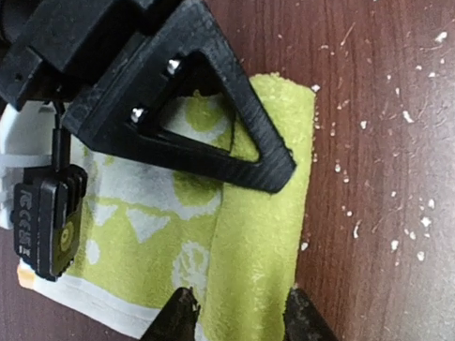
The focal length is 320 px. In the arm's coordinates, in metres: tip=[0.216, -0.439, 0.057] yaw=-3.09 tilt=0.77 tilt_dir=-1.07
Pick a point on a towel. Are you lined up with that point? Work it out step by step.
Towel: at (163, 230)
Spot straight below the gripper: (258, 290)
Gap right in the image ≈ -0.052 m
Gap up in the image ≈ 0.022 m
Image right, in the arm's axes = (cos(yaw), sin(yaw)) = (cos(-3.09), sin(-3.09)) = (-0.999, -0.052)
Image up, in the arm's axes = (-sin(yaw), cos(yaw)) = (0.052, -0.999)
Move = gap right * image right + gap up * image up = -0.052 * (-0.999, -0.052) + 0.022 * (0.052, -0.999) = (0.053, -0.019) m
Goal = tip + move = (0.216, -0.439) + (0.053, -0.019) = (0.269, -0.458) m
Distance to move = sqrt(0.053^2 + (-0.019)^2) = 0.056 m
Lined up (within 0.02 m)? 0.056 >= 0.02, so no
